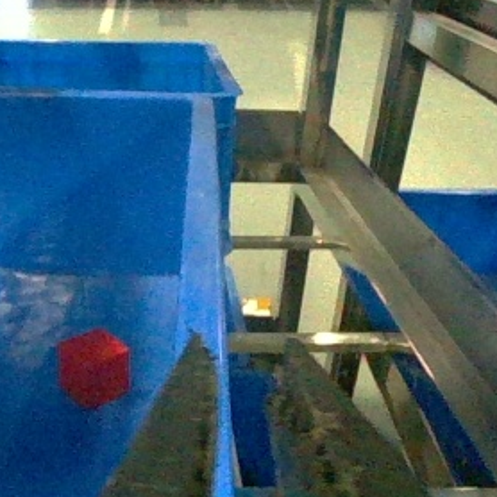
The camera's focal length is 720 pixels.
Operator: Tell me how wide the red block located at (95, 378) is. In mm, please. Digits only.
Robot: 48
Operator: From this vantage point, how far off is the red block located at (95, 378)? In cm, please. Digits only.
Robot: 47.7
